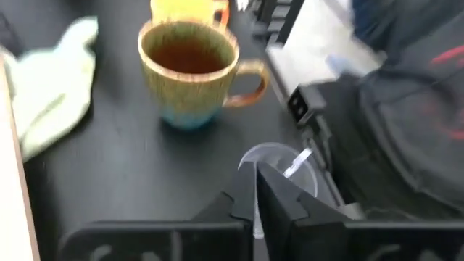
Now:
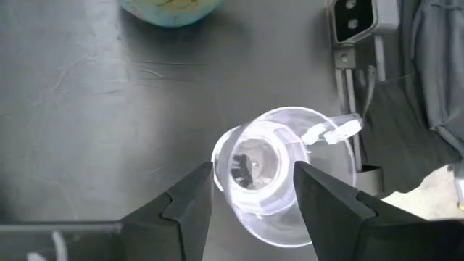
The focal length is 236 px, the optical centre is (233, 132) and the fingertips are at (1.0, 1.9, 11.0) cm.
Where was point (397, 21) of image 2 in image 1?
[323, 103]
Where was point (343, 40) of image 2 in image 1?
[298, 121]
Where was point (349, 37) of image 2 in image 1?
[300, 119]
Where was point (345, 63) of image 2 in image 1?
[305, 134]
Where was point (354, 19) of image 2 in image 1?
[301, 108]
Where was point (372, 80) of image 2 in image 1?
[325, 140]
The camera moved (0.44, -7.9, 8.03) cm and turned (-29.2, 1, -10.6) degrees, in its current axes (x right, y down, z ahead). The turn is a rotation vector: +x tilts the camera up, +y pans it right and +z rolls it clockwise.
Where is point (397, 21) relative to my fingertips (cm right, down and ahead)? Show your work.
Same point in image 1: (323, 103)
Lens distortion: small
With the camera's turn undone = (323, 103) rotated by (29.2, -1, 10.6) degrees = (353, -16)
Parallax in x = 353 − 397 = -44 px
Pixels from centre = 353 − 233 = 120 px
Depth = (focal length × move right − pixels from centre × move ahead) / parallax = (236 × 0.44 − 120 × 8.03) / (-44) = (103.84 − 963.6) / (-44) = -859.76 / (-44) = 19.5 cm
Right of the camera ≈ 13.7 cm
Down from the camera ≈ -9.4 cm
Offset = (right, down, depth) − fingertips = (13.7, -9.4, 19.5) − (1.0, 1.9, 11.0) = (12.7, -11.3, 8.5) cm
Between the fingers? no
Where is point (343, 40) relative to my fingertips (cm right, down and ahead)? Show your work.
Same point in image 1: (298, 121)
Lens distortion: small
With the camera's turn undone = (298, 121) rotated by (29.2, -1, 10.6) degrees = (317, 2)
Parallax in y = 2 − 40 = -38 px
Pixels from centre = 2 − 132 = -130 px
Depth = (focal length × move down − pixels from centre × move ahead) / parallax = (236 × (-7.9) − (-130) × 8.03) / (-38) = (-1864.4 − (-1043.9)) / (-38) = -820.5 / (-38) = 21.6 cm
Right of the camera ≈ 10.1 cm
Down from the camera ≈ -8.6 cm
Offset = (right, down, depth) − fingertips = (10.1, -8.6, 21.6) − (1.0, 1.9, 11.0) = (9.1, -10.5, 10.6) cm
Between the fingers? no
